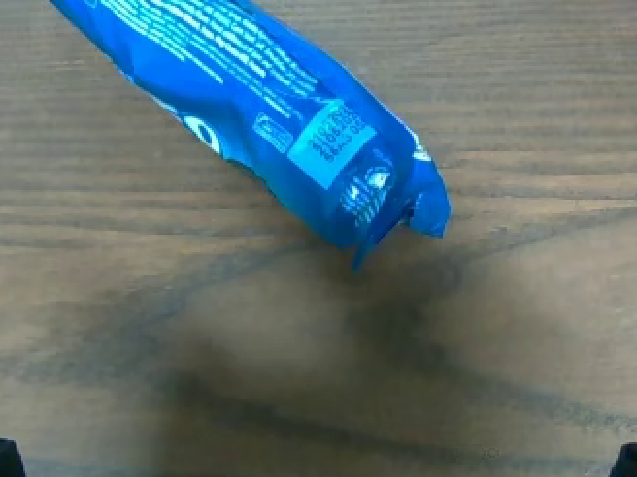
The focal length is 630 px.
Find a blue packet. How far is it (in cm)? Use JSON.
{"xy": [268, 99], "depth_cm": 18.9}
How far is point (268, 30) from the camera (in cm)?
19.7
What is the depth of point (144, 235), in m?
0.217
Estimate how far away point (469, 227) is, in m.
0.215
